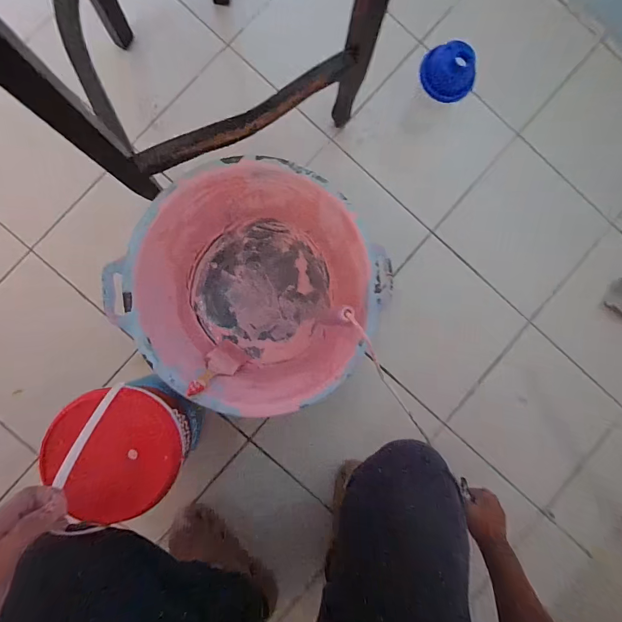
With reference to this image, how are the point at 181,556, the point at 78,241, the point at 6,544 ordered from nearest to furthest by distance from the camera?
the point at 6,544, the point at 181,556, the point at 78,241

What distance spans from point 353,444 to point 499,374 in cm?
56.1

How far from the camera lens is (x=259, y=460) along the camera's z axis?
30.74 inches

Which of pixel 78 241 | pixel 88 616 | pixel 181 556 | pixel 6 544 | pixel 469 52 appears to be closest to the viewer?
pixel 6 544

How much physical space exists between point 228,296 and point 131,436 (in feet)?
1.06

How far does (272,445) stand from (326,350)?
0.785 feet

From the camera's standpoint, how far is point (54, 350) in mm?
755

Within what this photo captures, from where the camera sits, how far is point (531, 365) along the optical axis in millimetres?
919

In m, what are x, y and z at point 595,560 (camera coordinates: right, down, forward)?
(0.644, 0.564, 0.761)

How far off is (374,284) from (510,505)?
63.6cm

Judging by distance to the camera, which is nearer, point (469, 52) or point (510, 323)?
point (469, 52)

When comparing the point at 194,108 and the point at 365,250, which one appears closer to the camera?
the point at 365,250

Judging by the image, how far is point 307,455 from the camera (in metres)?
0.71

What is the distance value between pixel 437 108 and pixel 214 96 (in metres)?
0.49

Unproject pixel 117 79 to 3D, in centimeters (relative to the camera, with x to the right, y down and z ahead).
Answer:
(-40.8, -48.6, 70.8)

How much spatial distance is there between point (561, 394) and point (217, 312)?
0.89 m

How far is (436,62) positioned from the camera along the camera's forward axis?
22.43 inches

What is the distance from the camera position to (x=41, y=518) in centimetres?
29.1

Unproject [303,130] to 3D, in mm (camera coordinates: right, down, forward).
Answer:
(-16, -378, 705)

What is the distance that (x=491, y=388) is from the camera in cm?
100.6

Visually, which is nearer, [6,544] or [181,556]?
[6,544]

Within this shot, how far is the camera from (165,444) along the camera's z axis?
0.48 m

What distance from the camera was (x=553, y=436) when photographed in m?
0.88
